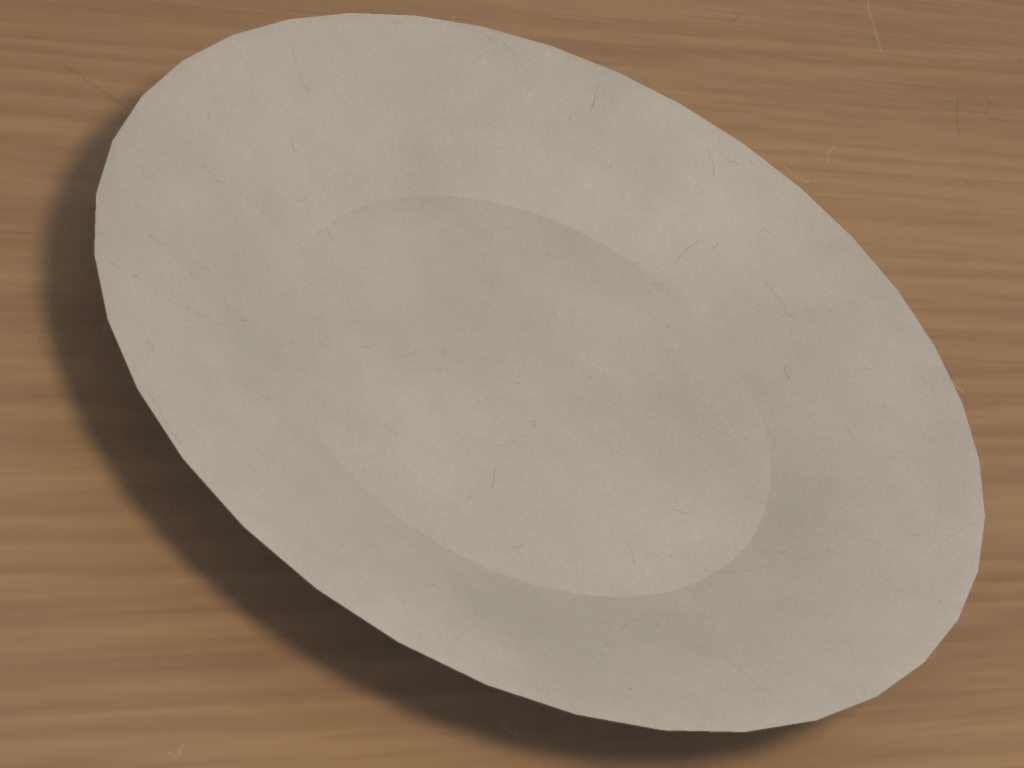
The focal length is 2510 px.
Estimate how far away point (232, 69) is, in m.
0.496
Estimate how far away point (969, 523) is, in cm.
48.9
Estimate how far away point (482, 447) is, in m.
0.470
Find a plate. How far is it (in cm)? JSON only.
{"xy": [539, 372], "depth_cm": 49.1}
